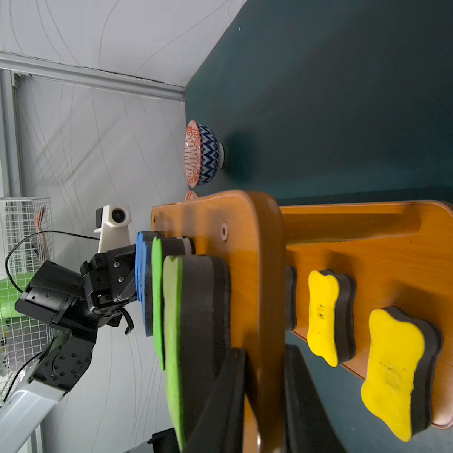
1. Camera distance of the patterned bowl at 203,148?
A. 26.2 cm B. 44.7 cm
B.
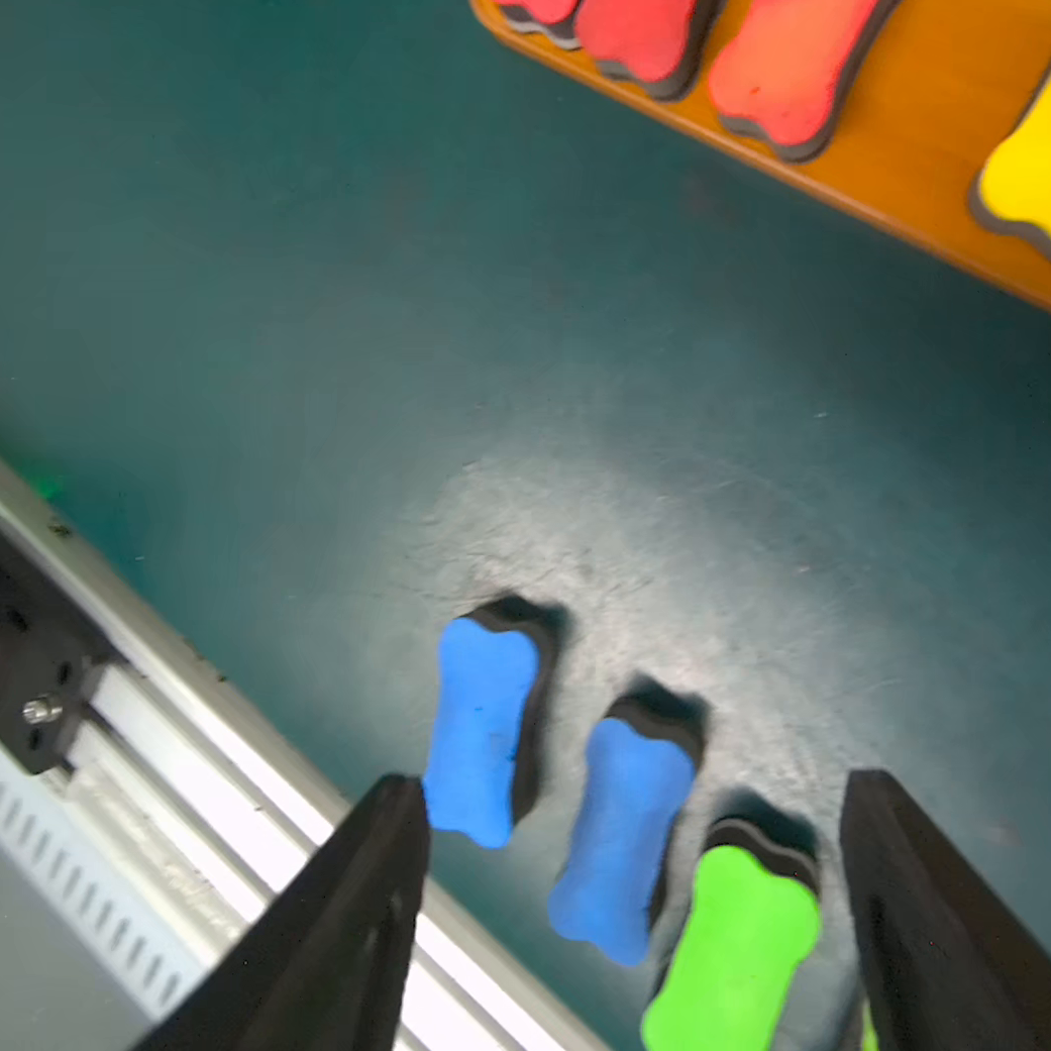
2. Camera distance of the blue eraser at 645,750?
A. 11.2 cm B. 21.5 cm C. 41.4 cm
B.
